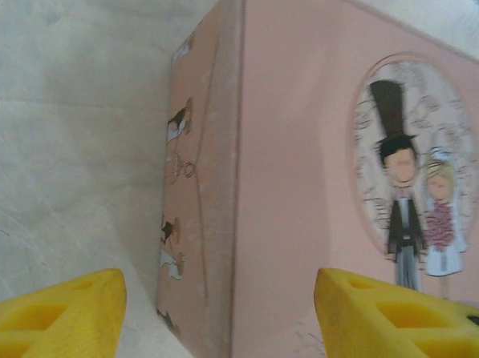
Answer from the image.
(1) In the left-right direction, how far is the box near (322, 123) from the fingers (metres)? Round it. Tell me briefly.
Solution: Roughly 0.04 m to the right.
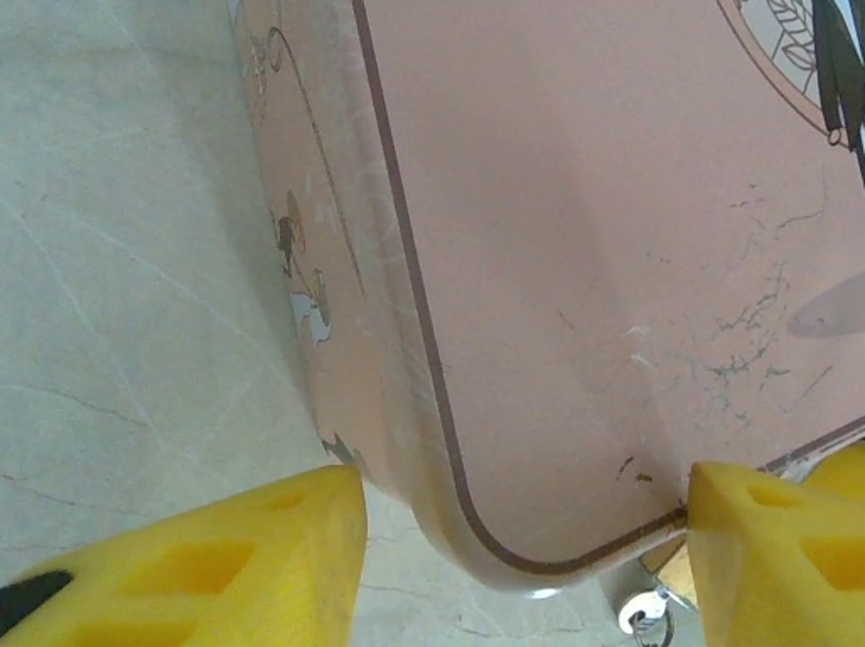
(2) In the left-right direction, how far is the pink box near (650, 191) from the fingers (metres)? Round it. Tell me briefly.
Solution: Roughly 0.02 m to the right.
